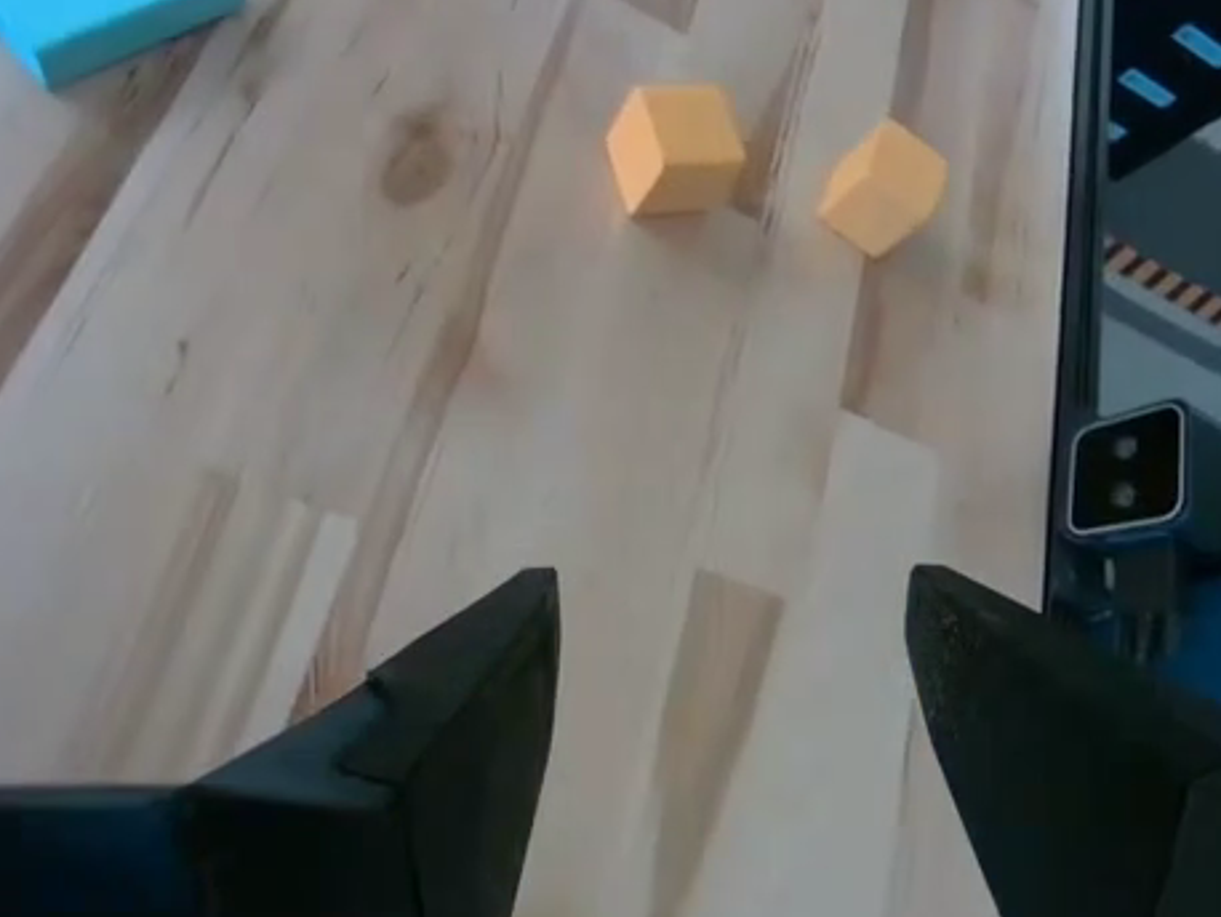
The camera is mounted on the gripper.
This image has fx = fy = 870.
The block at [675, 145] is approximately four centimetres in width.
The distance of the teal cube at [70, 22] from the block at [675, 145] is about sixteen centimetres.
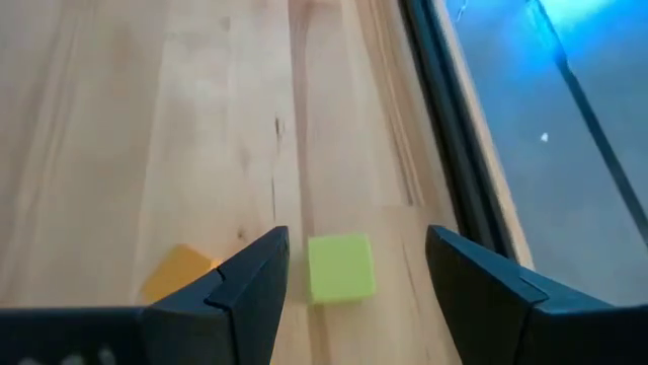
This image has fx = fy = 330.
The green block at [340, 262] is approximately three centimetres in width.
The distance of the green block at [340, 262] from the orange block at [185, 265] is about seven centimetres.
